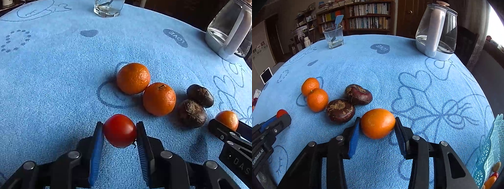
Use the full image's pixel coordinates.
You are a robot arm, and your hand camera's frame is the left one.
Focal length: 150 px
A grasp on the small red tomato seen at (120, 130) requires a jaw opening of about 0.025m.
